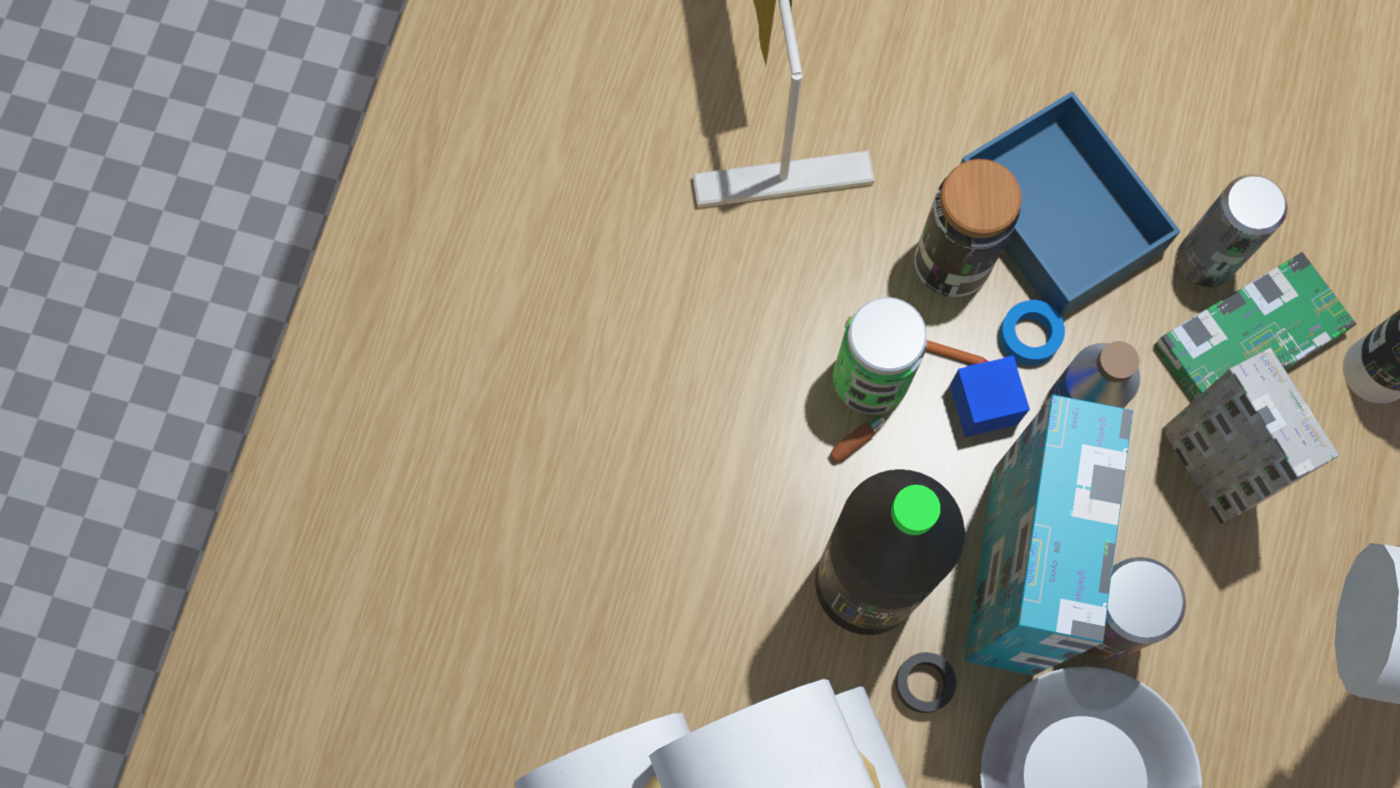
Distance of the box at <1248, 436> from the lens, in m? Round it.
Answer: approx. 1.2m
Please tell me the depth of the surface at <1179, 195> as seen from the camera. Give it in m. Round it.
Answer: approx. 1.4m
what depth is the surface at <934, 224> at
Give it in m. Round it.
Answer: approx. 1.3m
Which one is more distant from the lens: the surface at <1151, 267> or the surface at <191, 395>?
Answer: the surface at <191, 395>
